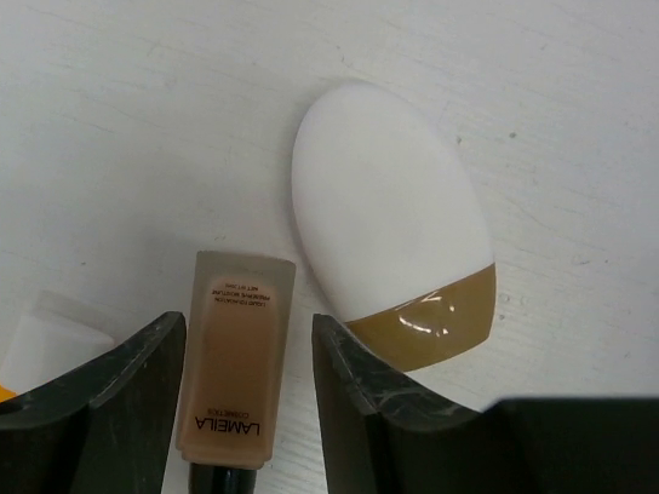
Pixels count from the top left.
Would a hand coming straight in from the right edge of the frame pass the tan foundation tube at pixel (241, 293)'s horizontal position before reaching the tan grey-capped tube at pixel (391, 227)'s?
no

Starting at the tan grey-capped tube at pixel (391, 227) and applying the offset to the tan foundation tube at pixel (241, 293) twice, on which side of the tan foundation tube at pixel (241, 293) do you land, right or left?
left

